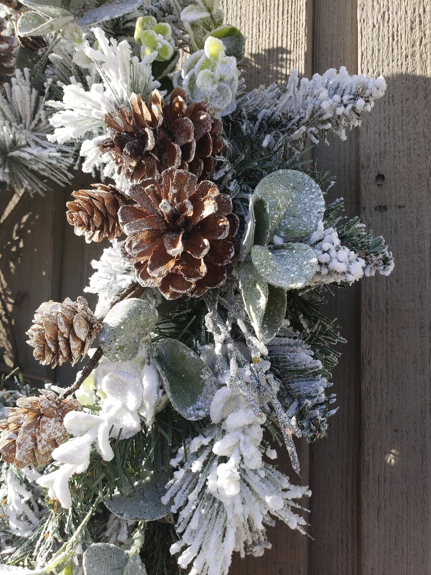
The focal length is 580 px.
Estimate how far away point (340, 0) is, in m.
0.46
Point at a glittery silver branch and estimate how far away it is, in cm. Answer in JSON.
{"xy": [251, 370], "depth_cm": 32.1}
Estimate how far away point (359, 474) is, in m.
0.43
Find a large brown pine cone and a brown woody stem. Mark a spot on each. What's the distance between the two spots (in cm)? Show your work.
Large brown pine cone: pixel (179, 233), depth ≈ 31.5 cm
Brown woody stem: pixel (99, 352), depth ≈ 33.8 cm
Offset across the image ≈ 8.2 cm
Depth offset = 33.8 − 31.5 = 2.3 cm
Total distance = √(offset across the image² + depth offset²) = √(8.2² + 2.3²) = 8.5 cm
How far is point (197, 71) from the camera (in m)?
0.36
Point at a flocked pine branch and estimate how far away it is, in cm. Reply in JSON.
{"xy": [305, 107], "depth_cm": 38.7}
